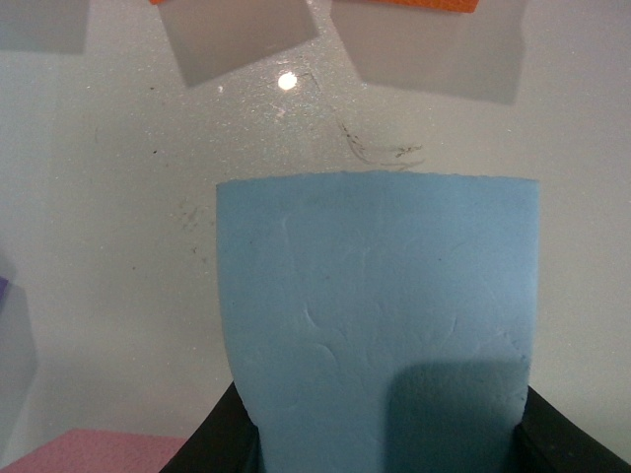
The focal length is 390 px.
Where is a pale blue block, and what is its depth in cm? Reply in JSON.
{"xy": [380, 325], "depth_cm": 6.6}
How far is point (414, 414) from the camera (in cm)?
6.6
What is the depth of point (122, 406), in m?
0.159
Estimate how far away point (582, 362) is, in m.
0.147
